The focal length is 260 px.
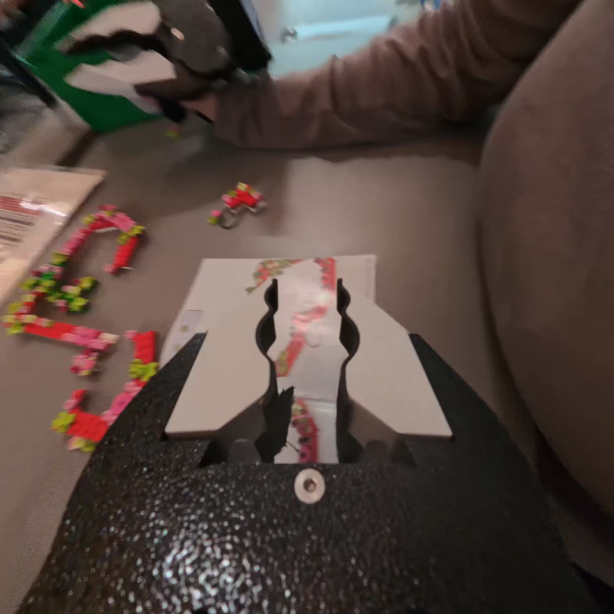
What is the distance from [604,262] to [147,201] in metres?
0.405

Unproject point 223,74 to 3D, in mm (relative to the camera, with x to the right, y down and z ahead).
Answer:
(-83, -233, 258)

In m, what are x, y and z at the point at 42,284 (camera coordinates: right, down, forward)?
(-0.278, -0.024, 0.271)

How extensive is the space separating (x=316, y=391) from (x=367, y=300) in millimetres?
100

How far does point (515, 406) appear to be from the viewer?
16.5 centimetres

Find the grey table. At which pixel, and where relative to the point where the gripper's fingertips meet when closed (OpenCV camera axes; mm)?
[332, 206], offset (26, -89, 113)

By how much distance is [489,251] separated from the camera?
7.26 inches

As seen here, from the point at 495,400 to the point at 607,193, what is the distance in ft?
0.407

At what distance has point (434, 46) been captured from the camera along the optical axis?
23.5 centimetres

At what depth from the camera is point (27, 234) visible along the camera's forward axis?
1.086 feet

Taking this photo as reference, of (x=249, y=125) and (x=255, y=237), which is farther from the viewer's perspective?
(x=249, y=125)

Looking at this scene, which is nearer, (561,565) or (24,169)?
(561,565)

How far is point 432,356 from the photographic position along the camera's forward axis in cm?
8.5

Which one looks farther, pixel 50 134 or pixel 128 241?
pixel 50 134

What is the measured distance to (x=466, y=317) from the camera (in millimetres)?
194

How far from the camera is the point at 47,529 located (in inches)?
7.15

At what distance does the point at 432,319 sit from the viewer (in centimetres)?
19.8

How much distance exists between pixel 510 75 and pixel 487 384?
27.0cm

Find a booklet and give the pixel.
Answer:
(229, 292)
